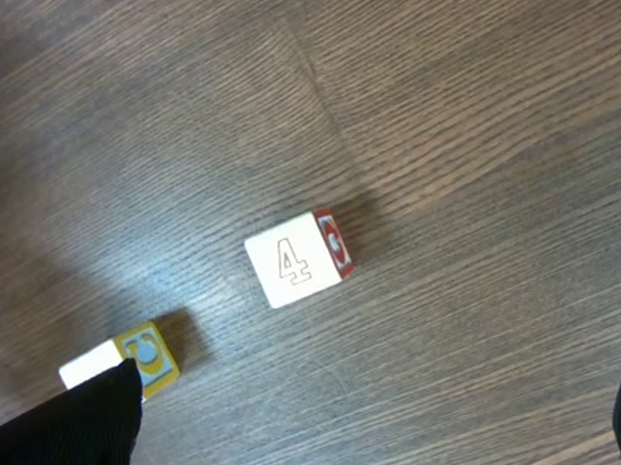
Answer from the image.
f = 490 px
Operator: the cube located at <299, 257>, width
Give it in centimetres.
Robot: I'd put it at 3.6 centimetres.
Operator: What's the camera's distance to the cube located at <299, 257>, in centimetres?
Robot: Approximately 18.8 centimetres.
